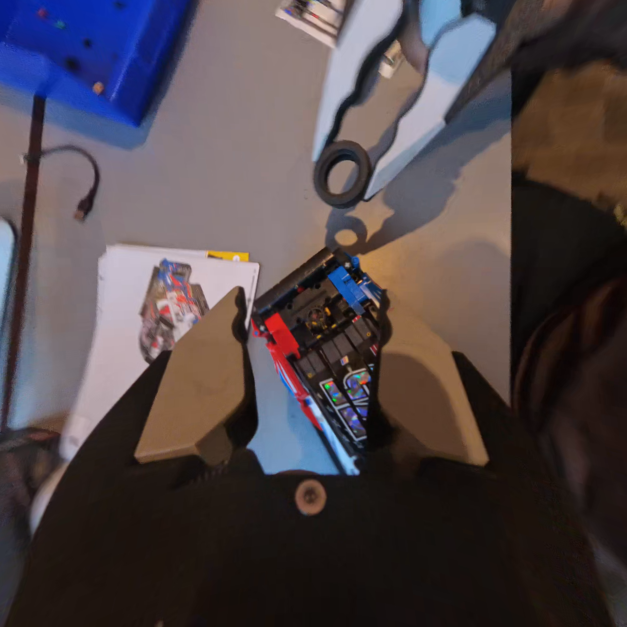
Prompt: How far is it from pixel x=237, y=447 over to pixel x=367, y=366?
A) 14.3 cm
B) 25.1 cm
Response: A) 14.3 cm

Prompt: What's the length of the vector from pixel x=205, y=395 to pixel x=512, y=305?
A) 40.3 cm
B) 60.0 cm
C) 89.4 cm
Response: A) 40.3 cm

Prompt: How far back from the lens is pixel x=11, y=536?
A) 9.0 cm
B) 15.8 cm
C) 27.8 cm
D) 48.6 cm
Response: C) 27.8 cm

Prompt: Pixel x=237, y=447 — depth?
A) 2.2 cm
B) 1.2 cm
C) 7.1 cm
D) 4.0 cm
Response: C) 7.1 cm

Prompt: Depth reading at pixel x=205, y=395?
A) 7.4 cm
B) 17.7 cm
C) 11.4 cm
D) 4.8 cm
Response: A) 7.4 cm

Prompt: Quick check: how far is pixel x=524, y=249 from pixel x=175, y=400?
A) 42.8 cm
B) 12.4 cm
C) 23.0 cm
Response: A) 42.8 cm

